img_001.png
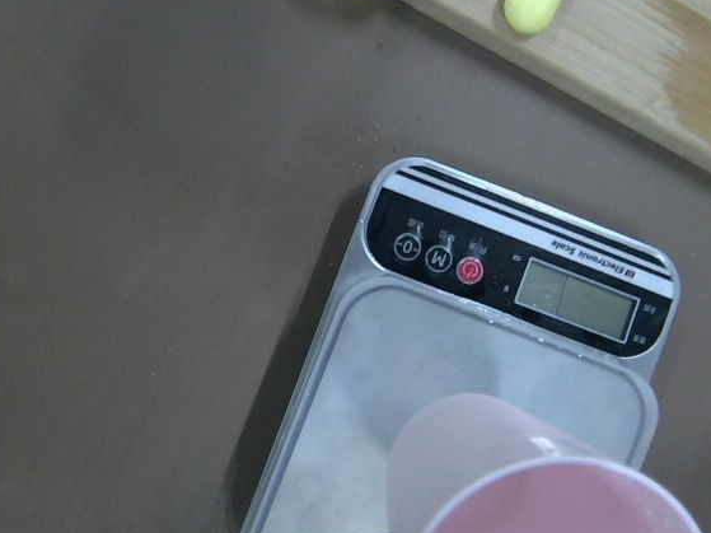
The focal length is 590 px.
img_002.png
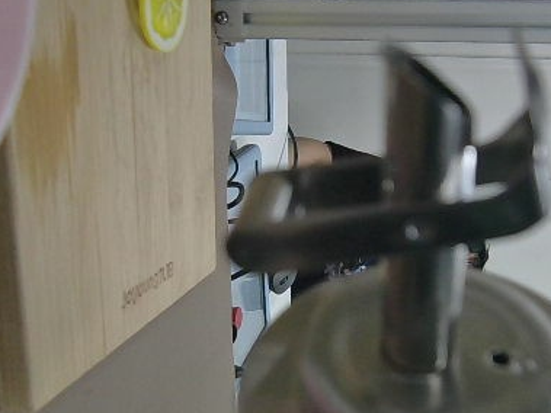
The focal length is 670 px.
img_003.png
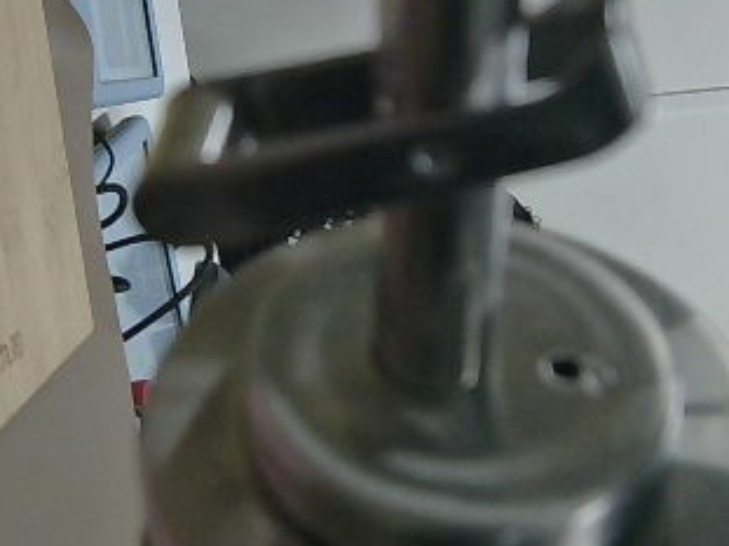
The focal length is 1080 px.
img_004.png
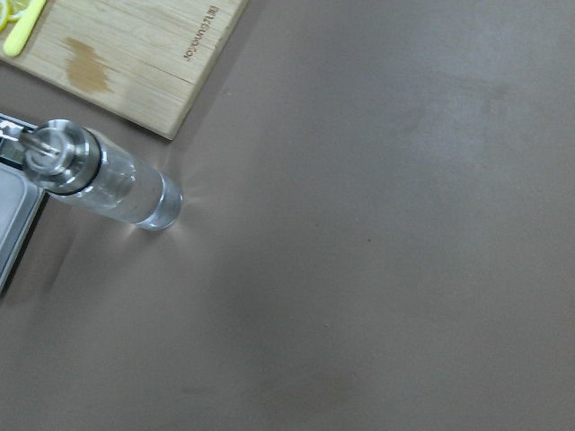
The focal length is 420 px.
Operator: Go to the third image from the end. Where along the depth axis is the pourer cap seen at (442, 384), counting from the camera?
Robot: 13.5 centimetres
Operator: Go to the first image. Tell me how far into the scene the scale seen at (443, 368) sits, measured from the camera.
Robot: 24.1 centimetres
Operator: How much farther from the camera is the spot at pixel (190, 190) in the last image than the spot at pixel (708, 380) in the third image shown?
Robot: 29.8 centimetres
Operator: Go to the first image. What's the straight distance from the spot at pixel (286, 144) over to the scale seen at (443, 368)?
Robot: 12.0 centimetres
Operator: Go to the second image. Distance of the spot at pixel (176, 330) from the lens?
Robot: 49.3 centimetres
